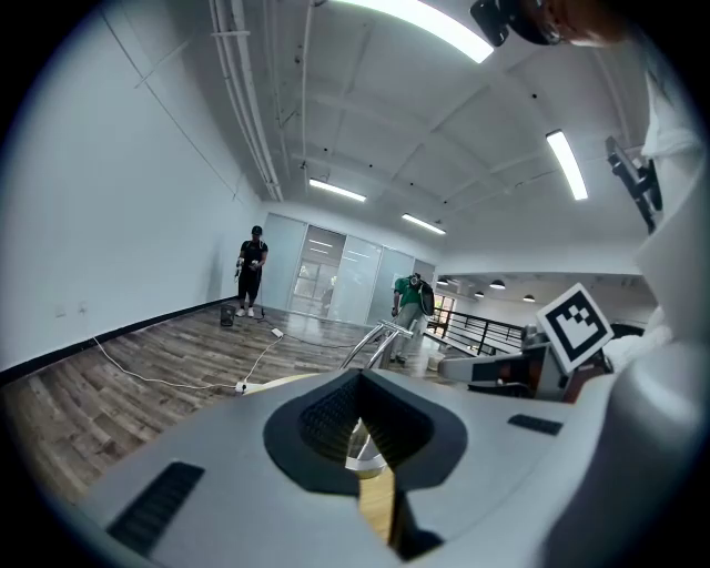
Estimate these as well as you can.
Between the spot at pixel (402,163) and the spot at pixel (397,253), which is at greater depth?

the spot at pixel (397,253)

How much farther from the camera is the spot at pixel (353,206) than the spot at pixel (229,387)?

3.59 metres

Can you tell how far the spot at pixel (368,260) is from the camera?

4.82 metres

